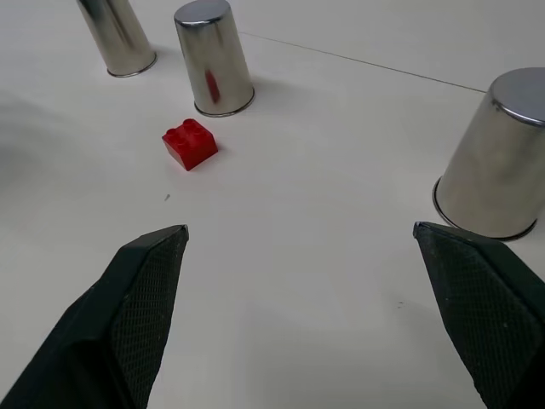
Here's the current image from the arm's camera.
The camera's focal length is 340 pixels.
Need to know if point (x=477, y=246) is further from the camera than point (x=482, y=114). -> No.
Need to know if point (x=458, y=275) is further from the camera than point (x=466, y=133). -> No.
Need to know if point (x=206, y=67) is further from the camera than point (x=515, y=298). -> Yes.
Estimate depth: point (x=137, y=242). Answer in millimeters. No need to be exact. -> 82 millimetres.
